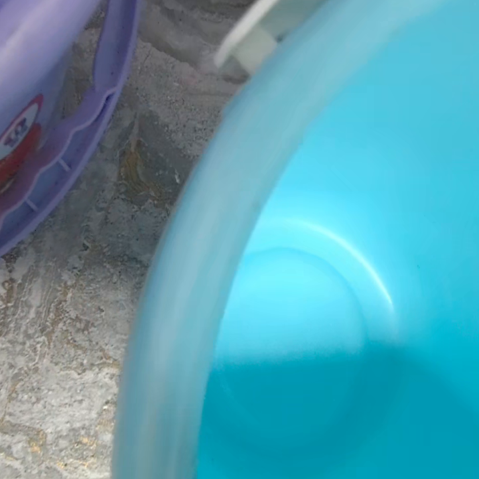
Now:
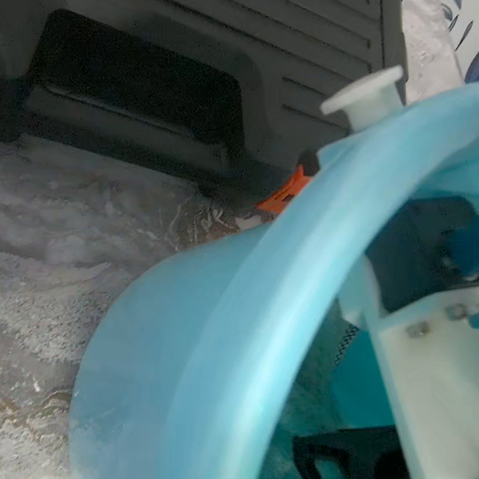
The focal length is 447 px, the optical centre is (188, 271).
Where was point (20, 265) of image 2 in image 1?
[175, 66]
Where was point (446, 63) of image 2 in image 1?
out of view
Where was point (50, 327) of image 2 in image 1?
[194, 129]
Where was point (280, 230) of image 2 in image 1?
moved
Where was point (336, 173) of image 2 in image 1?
moved
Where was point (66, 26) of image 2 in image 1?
out of view
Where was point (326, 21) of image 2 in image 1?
out of view
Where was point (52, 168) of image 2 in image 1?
out of view
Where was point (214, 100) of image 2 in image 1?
out of view
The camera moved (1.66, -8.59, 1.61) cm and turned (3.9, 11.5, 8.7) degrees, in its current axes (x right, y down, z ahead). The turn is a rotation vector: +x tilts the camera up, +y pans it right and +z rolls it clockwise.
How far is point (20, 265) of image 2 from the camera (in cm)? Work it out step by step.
In image 1: (175, 66)
Lens distortion: small, but non-square pixels can throw off triangulation
Estimated depth ≈ 24.7 cm
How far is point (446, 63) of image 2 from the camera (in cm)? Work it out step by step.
In image 1: out of view, so can't triangulate
Estimated depth ≈ 48.1 cm
